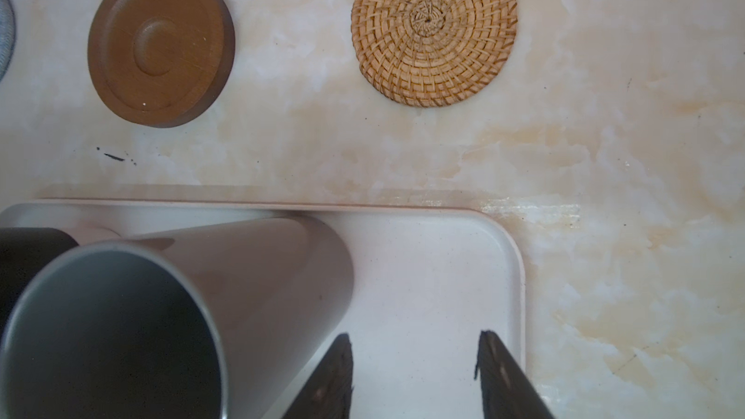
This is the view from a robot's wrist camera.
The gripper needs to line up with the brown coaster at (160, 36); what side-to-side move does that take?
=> 18.0 centimeters to the left
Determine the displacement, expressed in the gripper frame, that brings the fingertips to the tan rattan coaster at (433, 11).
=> 1.5 centimeters to the right, 8.4 centimeters up and 16.2 centimeters forward
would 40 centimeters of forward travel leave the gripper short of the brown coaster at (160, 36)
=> no
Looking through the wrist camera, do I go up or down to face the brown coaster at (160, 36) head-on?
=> up
